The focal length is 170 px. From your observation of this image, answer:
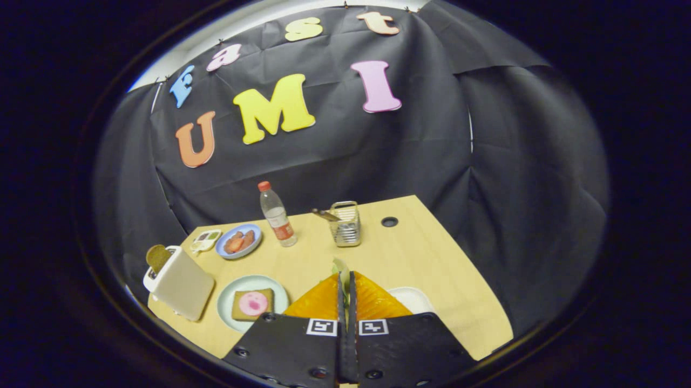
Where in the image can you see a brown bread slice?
[157,257]

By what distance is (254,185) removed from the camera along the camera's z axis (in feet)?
2.49

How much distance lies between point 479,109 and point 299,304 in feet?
2.87

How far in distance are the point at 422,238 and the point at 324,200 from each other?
0.52 meters

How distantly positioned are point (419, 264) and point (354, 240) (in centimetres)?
19.0

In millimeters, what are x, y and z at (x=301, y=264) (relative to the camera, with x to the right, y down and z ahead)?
(-133, 209, 424)

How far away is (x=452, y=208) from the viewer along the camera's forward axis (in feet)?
2.73

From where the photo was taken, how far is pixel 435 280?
30.3 centimetres

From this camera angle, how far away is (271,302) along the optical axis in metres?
0.27

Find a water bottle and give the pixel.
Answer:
[277, 214]

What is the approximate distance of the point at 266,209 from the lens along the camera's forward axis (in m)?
0.45

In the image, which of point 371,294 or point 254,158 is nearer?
point 371,294

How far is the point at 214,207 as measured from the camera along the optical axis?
0.76 metres

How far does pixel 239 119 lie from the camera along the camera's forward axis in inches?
24.42

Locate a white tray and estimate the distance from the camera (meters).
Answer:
[413,298], 0.261 meters

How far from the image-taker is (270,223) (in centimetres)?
46.7

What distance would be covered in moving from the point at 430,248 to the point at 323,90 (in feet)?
2.56

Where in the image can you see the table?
(421, 253)

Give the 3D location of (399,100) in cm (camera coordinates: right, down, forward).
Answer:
(21.4, -48.5, 62.3)

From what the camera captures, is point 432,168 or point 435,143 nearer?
point 435,143

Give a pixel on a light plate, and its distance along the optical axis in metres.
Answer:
[229,293], 0.294 metres

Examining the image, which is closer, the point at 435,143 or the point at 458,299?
the point at 458,299

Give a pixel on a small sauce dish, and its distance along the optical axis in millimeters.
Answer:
(206, 240), 551 millimeters
